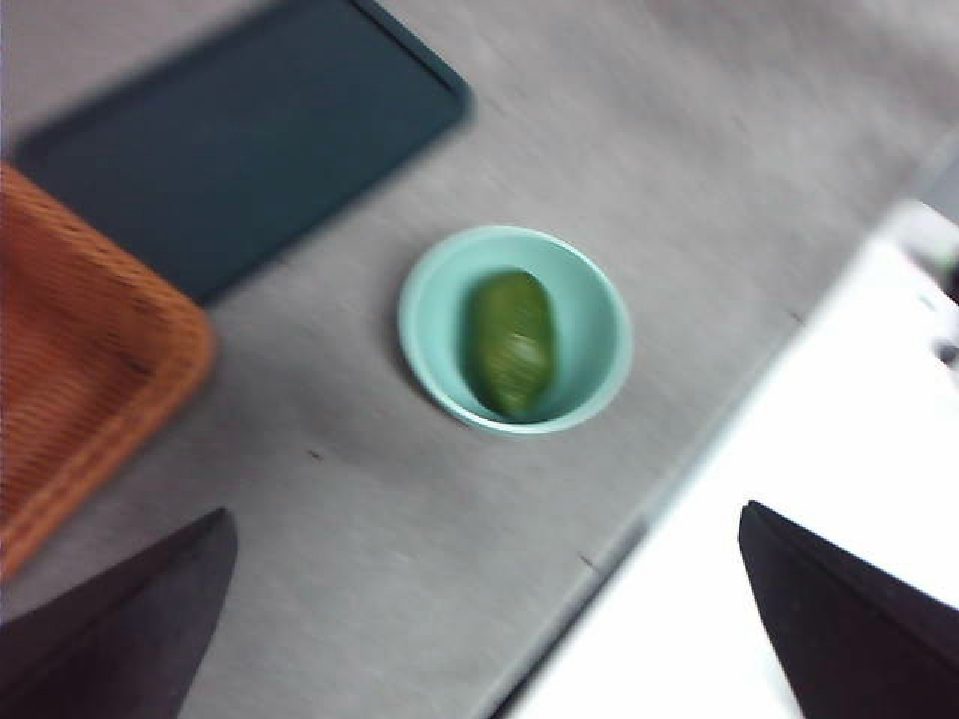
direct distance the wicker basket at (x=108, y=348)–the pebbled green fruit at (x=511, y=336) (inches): 8.8
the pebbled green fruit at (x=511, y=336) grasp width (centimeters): 4.9
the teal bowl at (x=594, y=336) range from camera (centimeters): 38.8
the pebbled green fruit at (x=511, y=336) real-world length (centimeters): 8.3
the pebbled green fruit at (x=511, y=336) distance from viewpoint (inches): 14.8
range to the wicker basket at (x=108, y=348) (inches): 15.0
